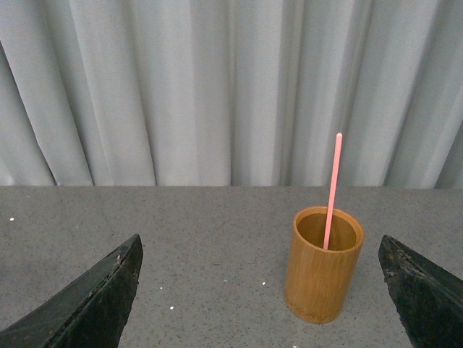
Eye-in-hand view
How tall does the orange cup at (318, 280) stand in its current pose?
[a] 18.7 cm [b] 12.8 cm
b

